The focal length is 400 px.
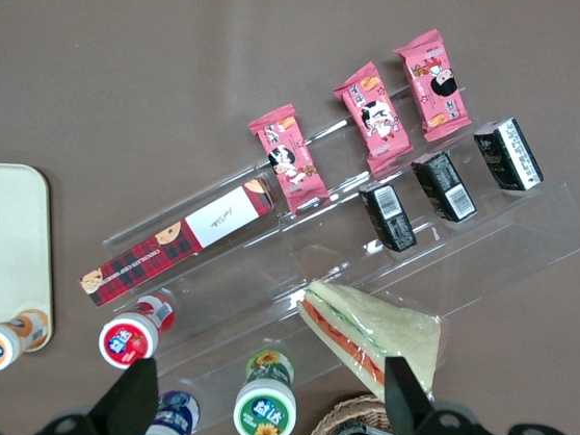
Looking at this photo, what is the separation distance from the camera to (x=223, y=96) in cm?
54.4

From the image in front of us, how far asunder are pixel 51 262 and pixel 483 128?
1.944ft

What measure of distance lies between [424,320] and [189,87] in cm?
41.4

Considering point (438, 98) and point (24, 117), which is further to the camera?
point (24, 117)

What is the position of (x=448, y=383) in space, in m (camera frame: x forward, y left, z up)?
(0.582, -0.236, -0.247)

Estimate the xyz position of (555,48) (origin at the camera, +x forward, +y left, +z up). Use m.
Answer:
(0.527, -0.357, 0.227)

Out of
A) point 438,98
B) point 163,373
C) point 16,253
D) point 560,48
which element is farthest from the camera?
point 16,253

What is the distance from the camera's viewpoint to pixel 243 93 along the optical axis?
21.38 inches

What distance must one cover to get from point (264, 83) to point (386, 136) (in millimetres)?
182

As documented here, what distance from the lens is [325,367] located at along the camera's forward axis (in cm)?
42.7

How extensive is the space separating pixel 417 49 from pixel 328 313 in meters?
0.32

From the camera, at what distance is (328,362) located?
0.43 m

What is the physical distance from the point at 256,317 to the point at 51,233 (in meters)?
0.31

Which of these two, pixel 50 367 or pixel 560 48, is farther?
pixel 50 367

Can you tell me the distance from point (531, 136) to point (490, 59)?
0.392ft

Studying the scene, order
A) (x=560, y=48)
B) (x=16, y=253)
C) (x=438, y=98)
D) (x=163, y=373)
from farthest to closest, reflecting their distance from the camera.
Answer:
(x=16, y=253)
(x=560, y=48)
(x=438, y=98)
(x=163, y=373)

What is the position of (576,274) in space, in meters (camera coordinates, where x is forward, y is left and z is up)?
(0.559, -0.412, -0.082)

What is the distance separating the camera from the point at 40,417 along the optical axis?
0.60m

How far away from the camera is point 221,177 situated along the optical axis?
55.5 centimetres

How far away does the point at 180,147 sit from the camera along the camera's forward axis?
0.55m

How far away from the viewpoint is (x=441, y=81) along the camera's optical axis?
469 mm

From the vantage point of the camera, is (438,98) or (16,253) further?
(16,253)

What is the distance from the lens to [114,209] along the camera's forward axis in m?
0.56
